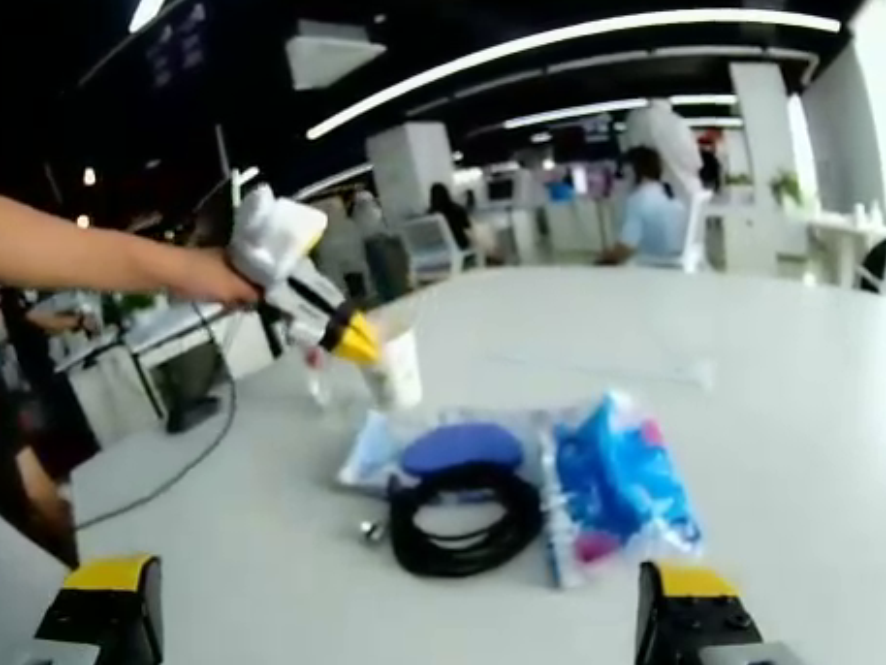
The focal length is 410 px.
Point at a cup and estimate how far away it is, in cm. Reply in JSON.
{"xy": [394, 380], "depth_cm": 43.6}
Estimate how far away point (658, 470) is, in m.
0.24
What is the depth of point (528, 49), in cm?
342.2
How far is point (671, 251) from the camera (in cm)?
169.0
